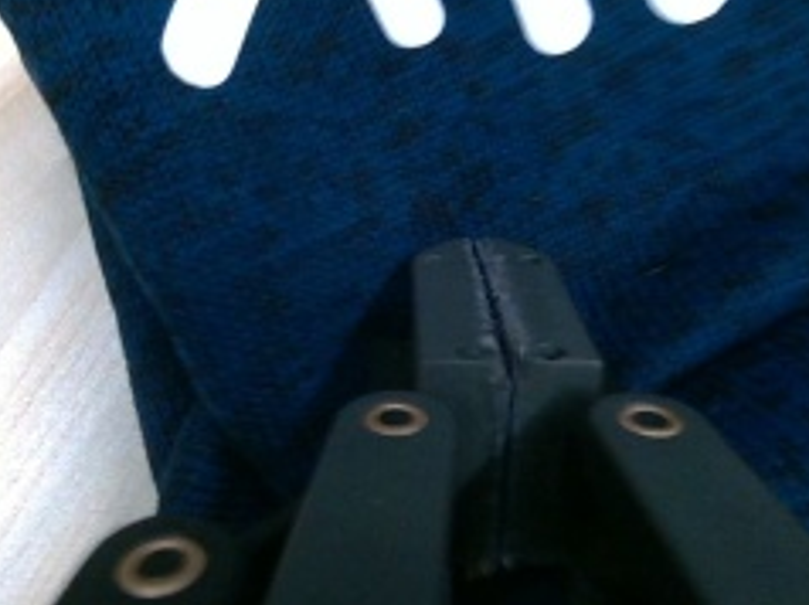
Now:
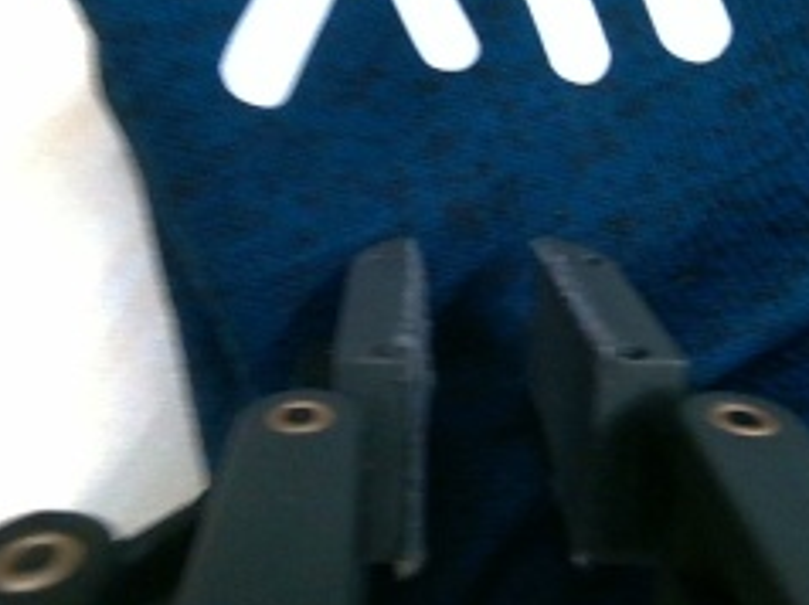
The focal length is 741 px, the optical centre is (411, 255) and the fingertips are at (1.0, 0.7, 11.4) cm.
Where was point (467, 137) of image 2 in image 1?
[434, 122]
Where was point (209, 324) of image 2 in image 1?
[162, 333]
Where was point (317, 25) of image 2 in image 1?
out of view
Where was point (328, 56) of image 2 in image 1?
[276, 24]
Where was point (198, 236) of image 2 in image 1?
[147, 237]
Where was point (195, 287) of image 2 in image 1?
[146, 293]
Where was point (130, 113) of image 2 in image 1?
[57, 98]
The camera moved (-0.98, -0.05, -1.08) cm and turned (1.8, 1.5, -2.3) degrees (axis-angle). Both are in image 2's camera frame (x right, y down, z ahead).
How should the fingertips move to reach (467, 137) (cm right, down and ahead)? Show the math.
Same point in image 1: (434, 122)
Lens distortion: small
Without the rotation = (434, 122) rotated by (-1.8, -1.5, 2.3) degrees = (419, 147)
Parallax in x = 419 − 467 = -48 px
Pixels from centre = 419 − 411 = 8 px
Depth = (focal length × move right − pixels from centre × move ahead) ÷ parallax = (741 × (-0.98) − 8 × (-1.08)) ÷ (-48) = (-726.18 − (-8.64)) ÷ (-48) = -717.54 ÷ (-48) = 14.9 cm
Right of the camera = (x − centre x) × depth ÷ focal length = (467 − 411) × 14.9 ÷ 741 = 1.1 cm
Down from the camera = (y − centre y) × depth ÷ focal length = (137 − 255) × 14.9 ÷ 741 = -2.4 cm
Offset = (right, down, depth) − fingertips = (1.1, -2.4, 14.9) − (1.0, 0.7, 11.4) = (0.1, -3.1, 3.5) cm
Between the fingers? no
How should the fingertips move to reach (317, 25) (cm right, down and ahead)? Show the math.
Same point in image 1: out of view, so can't triangulate
Estimated depth ≈ 13.6 cm
Right of the camera = (x − centre x) × depth ÷ focal length = (317 − 411) × 13.6 ÷ 741 = -1.7 cm
Down from the camera = (y − centre y) × depth ÷ focal length = (25 − 255) × 13.6 ÷ 741 = -4.2 cm
Offset = (right, down, depth) − fingertips = (-1.7, -4.2, 13.6) − (1.0, 0.7, 11.4) = (-2.7, -4.9, 2.2) cm
Between the fingers? no
